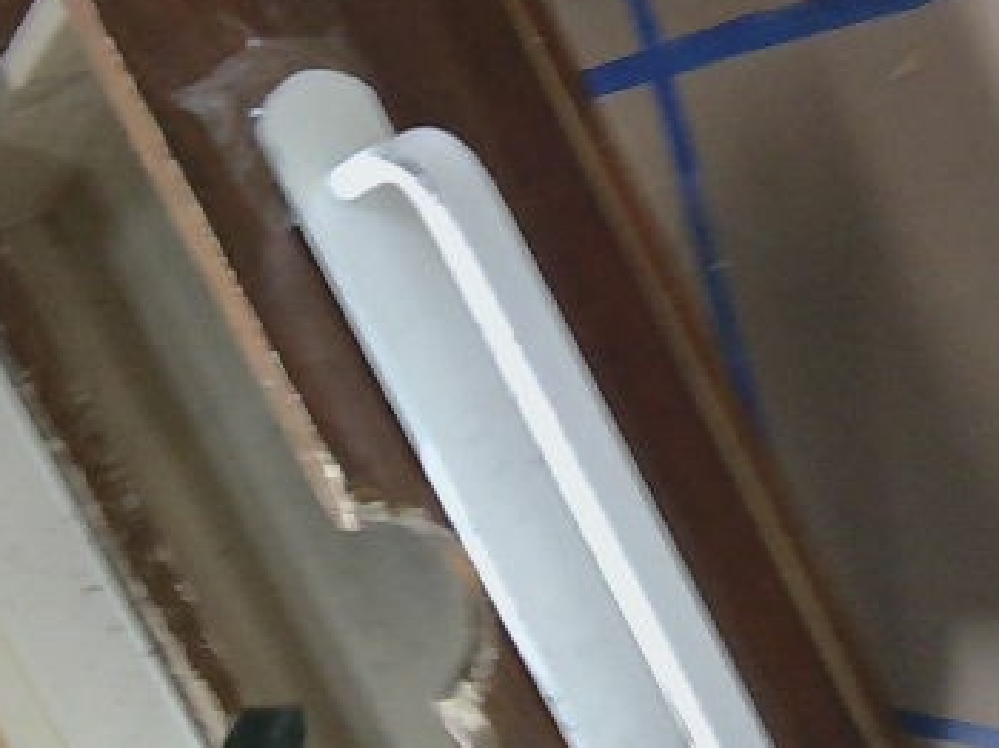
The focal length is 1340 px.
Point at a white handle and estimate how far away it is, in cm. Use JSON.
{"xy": [426, 258], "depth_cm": 27.5}
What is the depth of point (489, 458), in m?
0.276
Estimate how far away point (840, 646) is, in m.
0.445
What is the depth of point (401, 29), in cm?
29.4
